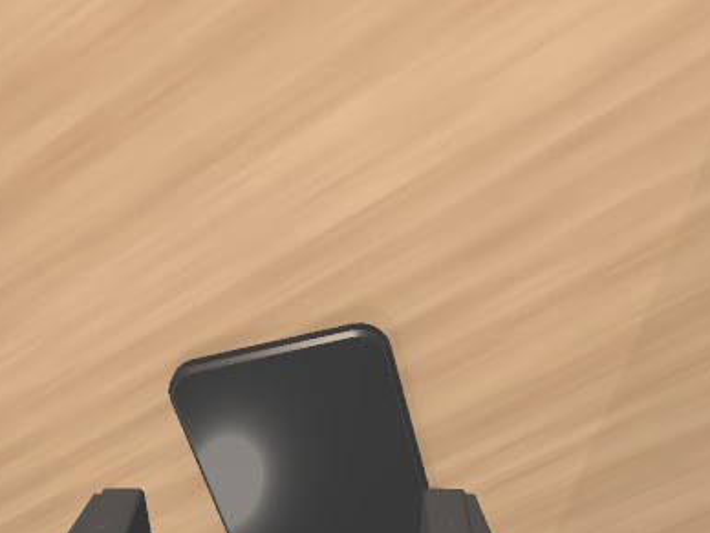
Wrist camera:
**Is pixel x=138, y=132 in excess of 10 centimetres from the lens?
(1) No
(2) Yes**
2

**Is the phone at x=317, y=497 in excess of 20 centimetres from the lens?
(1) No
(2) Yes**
2

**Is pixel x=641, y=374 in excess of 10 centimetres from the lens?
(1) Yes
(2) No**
1

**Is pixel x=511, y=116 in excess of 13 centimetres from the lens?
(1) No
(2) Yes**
2

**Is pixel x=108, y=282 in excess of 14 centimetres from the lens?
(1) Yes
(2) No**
1

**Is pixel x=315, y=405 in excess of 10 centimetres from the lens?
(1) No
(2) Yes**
2

